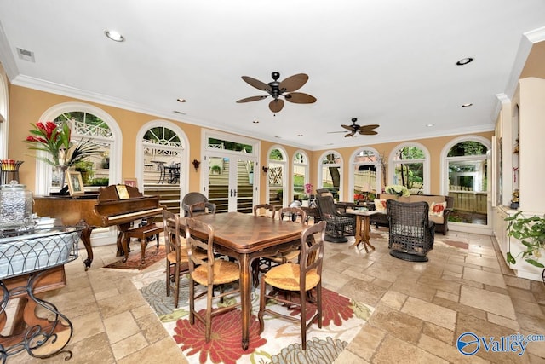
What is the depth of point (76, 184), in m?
2.86
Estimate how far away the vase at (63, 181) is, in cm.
278.5
